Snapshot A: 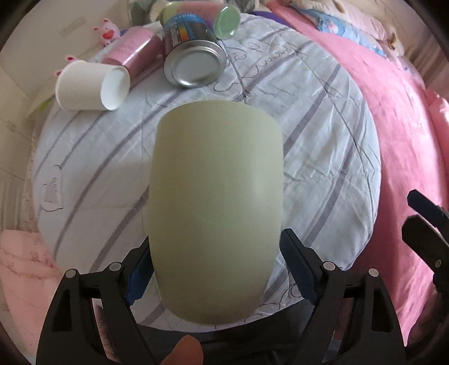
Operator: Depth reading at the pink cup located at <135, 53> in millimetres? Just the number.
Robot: 146
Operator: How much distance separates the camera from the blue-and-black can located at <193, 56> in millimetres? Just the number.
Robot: 126
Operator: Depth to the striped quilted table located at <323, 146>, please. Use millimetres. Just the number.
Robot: 139
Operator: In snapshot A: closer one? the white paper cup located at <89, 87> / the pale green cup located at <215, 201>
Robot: pale green cup
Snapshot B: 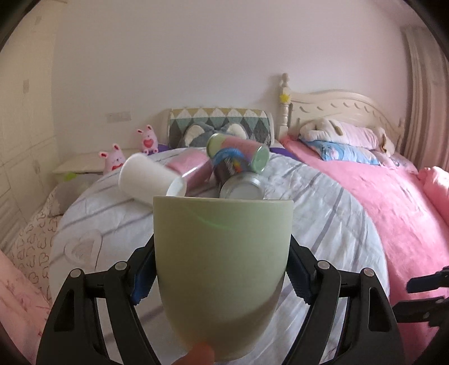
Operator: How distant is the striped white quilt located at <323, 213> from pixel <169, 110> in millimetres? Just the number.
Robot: 1153
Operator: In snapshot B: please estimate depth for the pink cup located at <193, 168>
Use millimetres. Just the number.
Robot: 272
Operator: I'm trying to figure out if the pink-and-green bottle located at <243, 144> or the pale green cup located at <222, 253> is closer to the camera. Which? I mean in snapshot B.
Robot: pale green cup
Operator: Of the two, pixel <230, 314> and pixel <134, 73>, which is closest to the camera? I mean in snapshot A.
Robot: pixel <230, 314>
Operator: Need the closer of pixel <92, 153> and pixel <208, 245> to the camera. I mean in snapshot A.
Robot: pixel <208, 245>
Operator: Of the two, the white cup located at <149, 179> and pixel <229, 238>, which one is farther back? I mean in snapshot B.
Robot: white cup located at <149, 179>
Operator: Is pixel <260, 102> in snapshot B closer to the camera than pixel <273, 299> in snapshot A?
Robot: No.
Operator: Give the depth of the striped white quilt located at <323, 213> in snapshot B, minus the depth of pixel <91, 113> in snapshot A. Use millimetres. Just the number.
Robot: 65
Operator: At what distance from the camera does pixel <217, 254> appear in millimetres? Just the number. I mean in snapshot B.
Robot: 66
